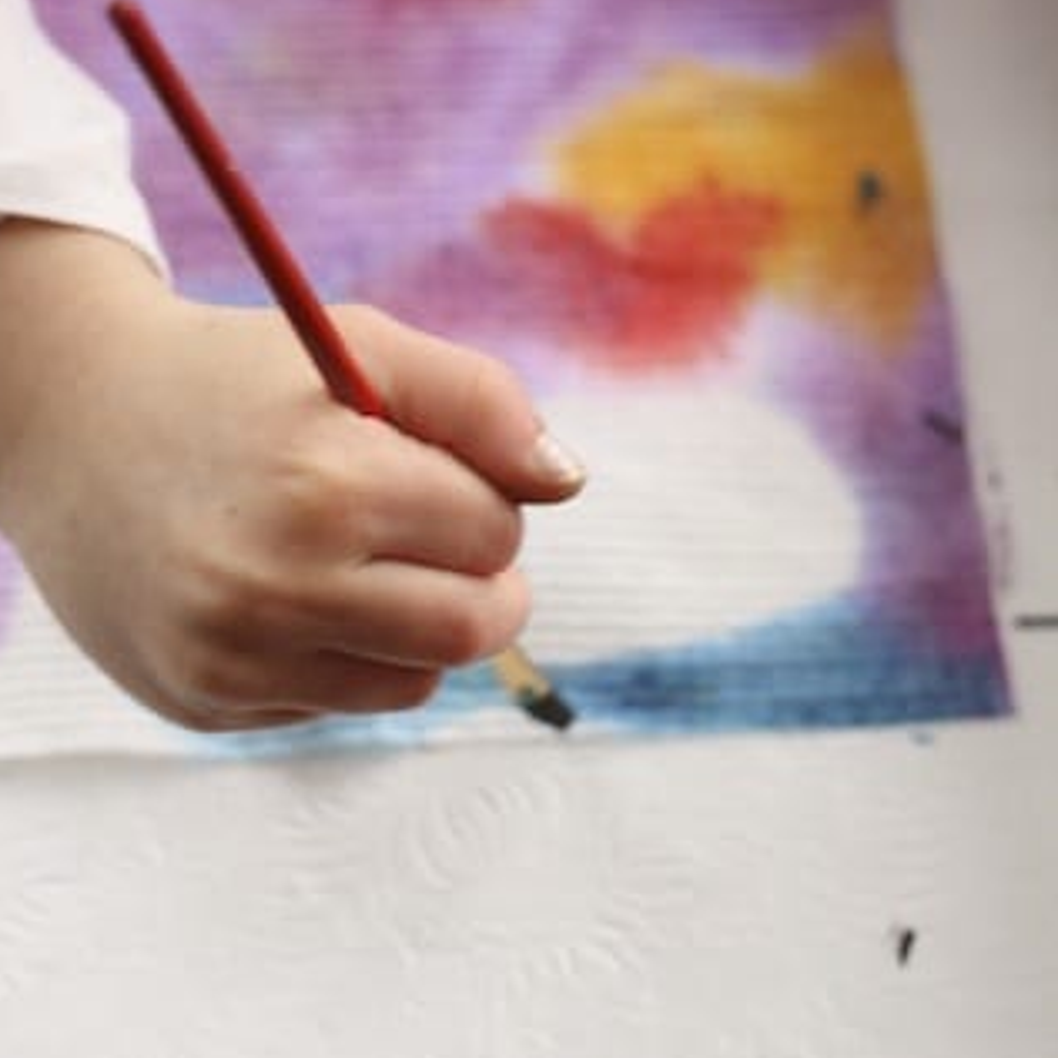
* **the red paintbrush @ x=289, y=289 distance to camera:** 54 centimeters.
